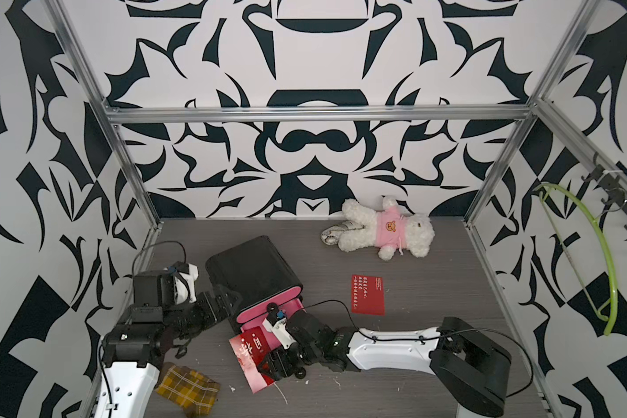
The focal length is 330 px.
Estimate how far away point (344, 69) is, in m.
0.872
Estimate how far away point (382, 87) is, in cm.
91.3
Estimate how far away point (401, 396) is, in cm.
84.9
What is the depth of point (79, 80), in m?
0.850
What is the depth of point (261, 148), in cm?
105.5
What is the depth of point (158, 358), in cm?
50.3
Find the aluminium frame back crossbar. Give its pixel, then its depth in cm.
(112, 112), 93.0 cm
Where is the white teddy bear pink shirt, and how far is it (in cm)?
(393, 229), 109.3 cm
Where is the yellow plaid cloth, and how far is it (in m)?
(198, 392), 0.830 m
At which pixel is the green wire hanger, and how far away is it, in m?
(602, 316), 0.701 m
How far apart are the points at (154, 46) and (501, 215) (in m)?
1.127
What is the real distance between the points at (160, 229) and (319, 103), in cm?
71.2
